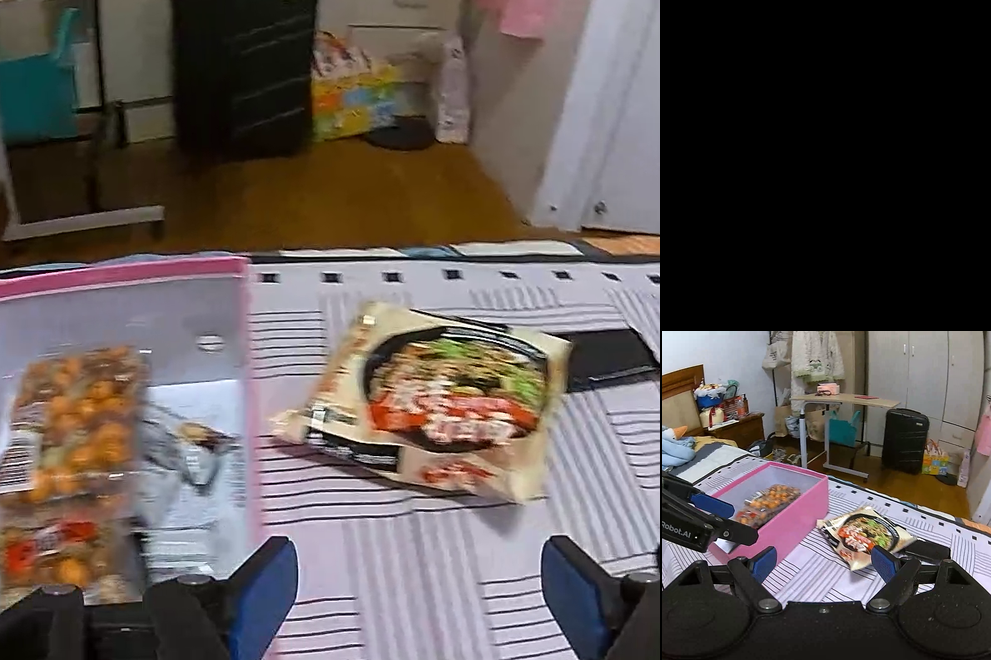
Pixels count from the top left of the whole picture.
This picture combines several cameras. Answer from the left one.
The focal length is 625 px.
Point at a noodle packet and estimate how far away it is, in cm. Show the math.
Pixel: (439, 403)
Endpoints: (320, 379), (553, 422)
Size in the image = sqrt((553 - 320)^2 + (422 - 379)^2) = 237 px
True size: about 15.3 cm
Depth = focal length * true size / size in the image = 625 * 15.3 / 237 = 40.3 cm
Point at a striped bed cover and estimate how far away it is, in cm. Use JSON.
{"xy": [447, 582], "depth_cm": 35.6}
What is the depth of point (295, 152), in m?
1.551
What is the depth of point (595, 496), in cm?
40.9
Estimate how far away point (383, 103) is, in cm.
165.5
